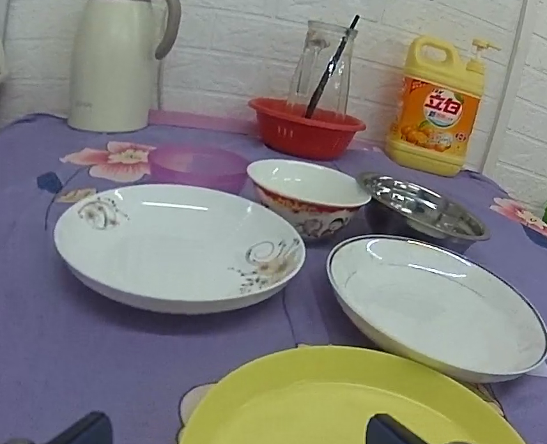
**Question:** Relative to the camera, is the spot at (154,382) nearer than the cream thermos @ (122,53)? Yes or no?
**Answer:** yes

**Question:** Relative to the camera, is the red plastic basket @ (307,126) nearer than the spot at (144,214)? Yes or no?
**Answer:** no

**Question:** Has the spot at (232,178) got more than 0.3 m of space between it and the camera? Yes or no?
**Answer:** yes

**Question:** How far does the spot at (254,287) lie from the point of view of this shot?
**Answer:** 32.8 cm

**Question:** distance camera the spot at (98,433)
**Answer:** 11.6 cm

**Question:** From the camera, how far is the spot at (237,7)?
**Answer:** 77.3 cm

